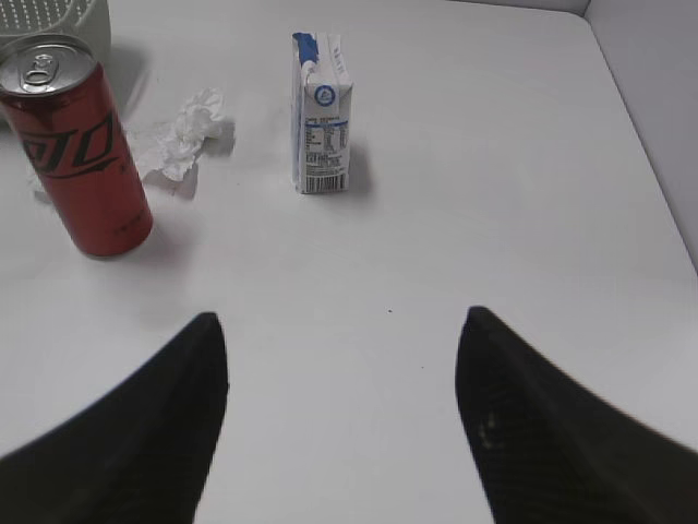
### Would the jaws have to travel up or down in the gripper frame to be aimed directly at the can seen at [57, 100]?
up

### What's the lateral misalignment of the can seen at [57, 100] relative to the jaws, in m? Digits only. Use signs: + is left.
+0.143

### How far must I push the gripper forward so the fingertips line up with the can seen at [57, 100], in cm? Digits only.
18.4

